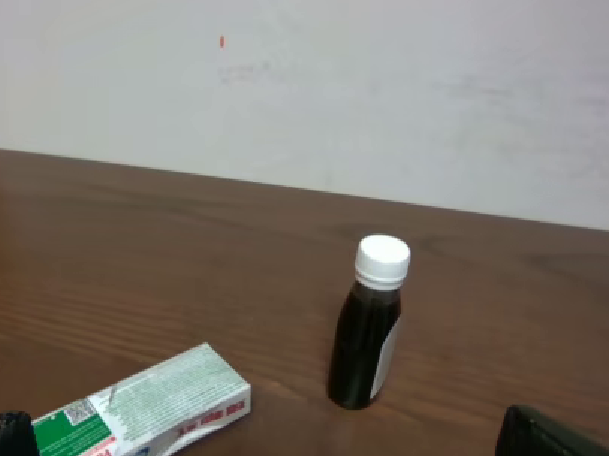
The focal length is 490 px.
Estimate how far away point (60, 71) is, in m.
0.61
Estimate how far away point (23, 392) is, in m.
0.32
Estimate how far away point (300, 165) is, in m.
0.60
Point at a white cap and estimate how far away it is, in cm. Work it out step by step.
Position in the image: (383, 251)
Endpoints: (355, 262), (409, 262)
Size in the image = 409 - 355 = 54 px
Actual size ≈ 2.9 cm
Distance = focal length · actual size / size in the image = 490 · 2.9 / 54 = 26.3 cm
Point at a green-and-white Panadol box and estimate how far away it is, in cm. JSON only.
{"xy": [111, 434], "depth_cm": 25.5}
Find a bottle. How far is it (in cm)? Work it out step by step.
Position in the image: (367, 325)
Endpoints: (340, 316), (396, 327)
Size in the image = √((396 - 340)² + (327 - 316)²) = 57 px
Actual size ≈ 3.3 cm
Distance = focal length · actual size / size in the image = 490 · 3.3 / 57 = 28.4 cm
